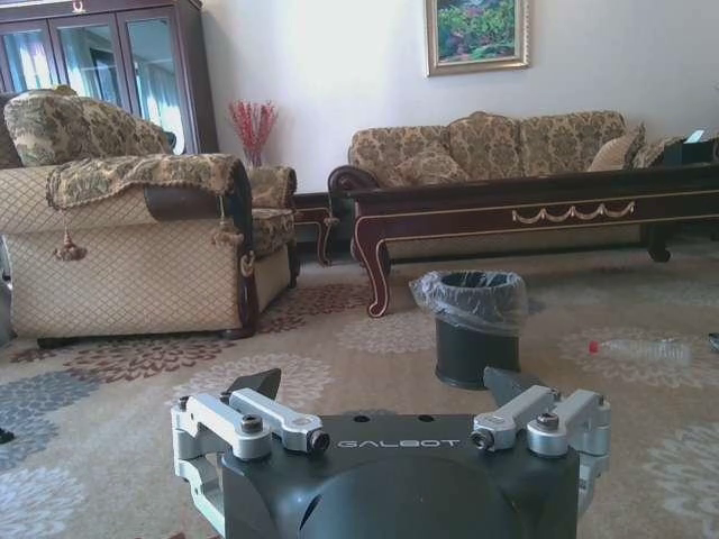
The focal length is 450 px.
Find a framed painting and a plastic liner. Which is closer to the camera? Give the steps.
Framed painting: pixel (473, 34), depth: about 346.2 cm
Plastic liner: pixel (485, 302), depth: about 106.7 cm
Compare the depths: 106.7 < 346.2
Closer: plastic liner
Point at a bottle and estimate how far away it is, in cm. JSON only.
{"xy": [667, 350], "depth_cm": 118.5}
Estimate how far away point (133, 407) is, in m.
1.159
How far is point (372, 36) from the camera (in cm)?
350.8
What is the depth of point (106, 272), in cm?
159.7
